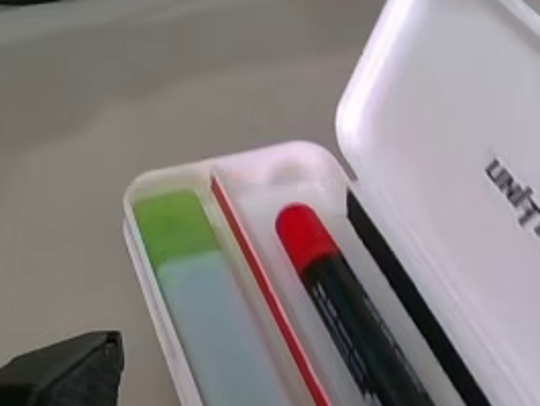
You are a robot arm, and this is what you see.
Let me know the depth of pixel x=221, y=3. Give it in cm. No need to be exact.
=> 44 centimeters
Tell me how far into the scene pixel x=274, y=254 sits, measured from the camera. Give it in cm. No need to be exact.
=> 30 centimeters
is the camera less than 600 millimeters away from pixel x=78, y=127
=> Yes
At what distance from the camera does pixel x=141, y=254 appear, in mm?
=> 282 millimeters
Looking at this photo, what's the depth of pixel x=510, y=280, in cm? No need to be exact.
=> 25 centimeters
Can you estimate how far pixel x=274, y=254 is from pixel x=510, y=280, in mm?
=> 90 millimeters
